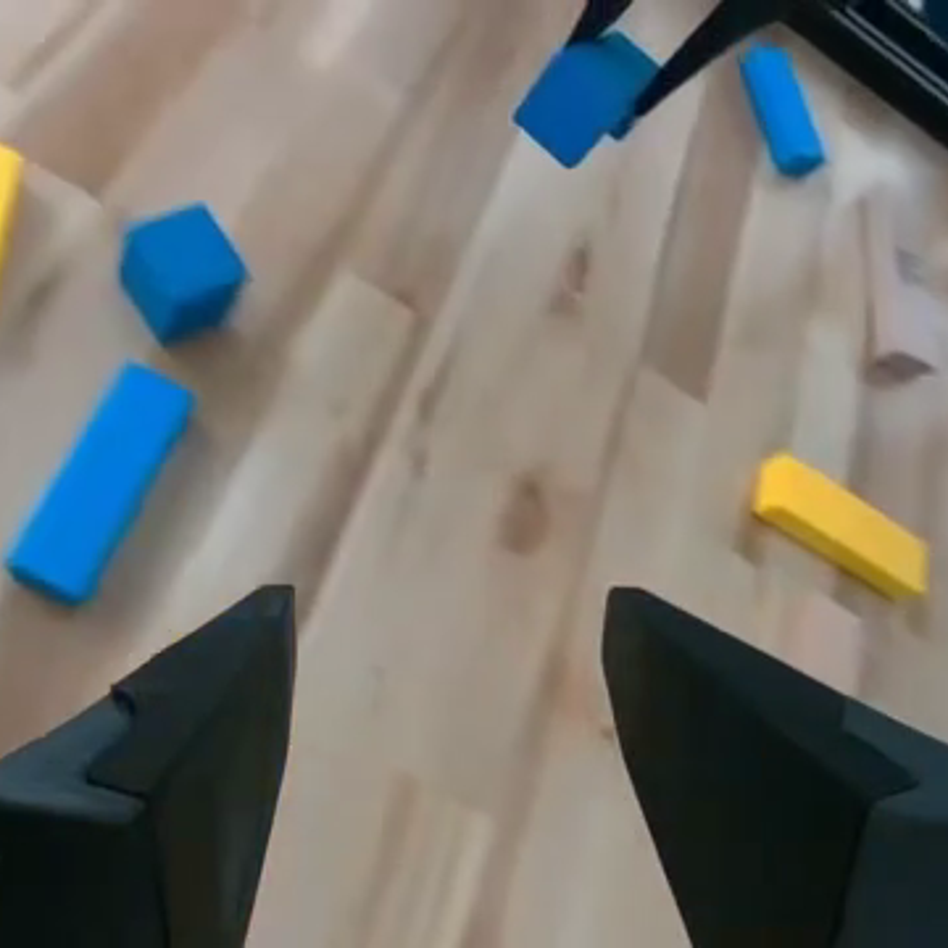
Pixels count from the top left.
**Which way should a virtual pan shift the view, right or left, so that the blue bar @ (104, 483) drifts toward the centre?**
left

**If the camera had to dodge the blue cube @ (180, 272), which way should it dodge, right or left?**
right

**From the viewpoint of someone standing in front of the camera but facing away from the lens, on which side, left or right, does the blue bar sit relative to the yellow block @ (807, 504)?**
left

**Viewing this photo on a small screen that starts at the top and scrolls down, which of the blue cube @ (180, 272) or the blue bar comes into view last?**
the blue bar

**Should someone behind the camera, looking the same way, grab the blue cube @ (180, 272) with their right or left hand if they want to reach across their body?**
right

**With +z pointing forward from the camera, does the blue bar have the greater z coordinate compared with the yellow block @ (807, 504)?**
no

